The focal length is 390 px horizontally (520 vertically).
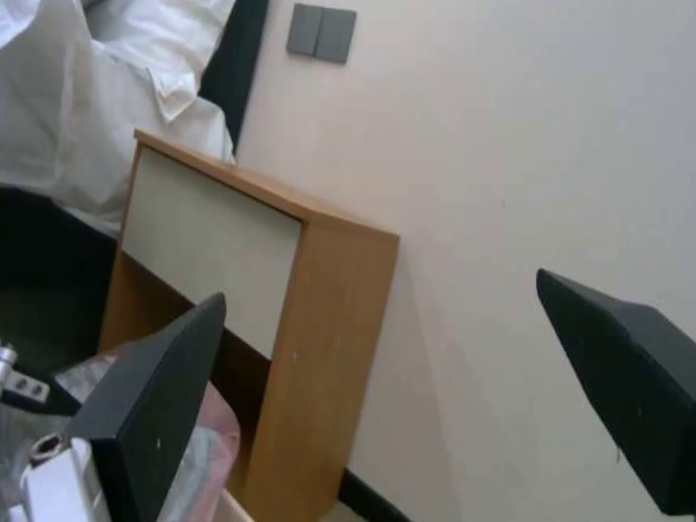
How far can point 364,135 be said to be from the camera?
0.826 m

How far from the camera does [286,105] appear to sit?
92.8 cm

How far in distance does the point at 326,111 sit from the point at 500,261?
0.451 m

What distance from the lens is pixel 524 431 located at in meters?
0.664

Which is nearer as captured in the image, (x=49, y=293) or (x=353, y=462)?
(x=49, y=293)

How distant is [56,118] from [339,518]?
0.709 m

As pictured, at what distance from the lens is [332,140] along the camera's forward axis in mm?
863

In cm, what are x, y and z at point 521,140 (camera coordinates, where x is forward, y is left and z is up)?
(67.8, -30.9, 16.2)

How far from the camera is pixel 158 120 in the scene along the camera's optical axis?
0.773 m

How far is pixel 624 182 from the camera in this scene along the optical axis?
604 millimetres

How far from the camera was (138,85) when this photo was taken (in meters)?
0.736

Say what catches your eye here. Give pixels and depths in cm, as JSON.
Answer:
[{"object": "table", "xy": [328, 326], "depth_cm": 60.5}]

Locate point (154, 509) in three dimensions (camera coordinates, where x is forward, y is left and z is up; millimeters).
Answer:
(85, 43, -41)

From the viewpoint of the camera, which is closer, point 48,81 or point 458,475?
point 48,81

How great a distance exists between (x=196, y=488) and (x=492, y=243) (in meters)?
0.575

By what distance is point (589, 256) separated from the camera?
0.625 m

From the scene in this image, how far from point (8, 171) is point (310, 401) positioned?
0.503 metres

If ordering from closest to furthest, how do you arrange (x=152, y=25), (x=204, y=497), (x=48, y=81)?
(x=204, y=497), (x=48, y=81), (x=152, y=25)
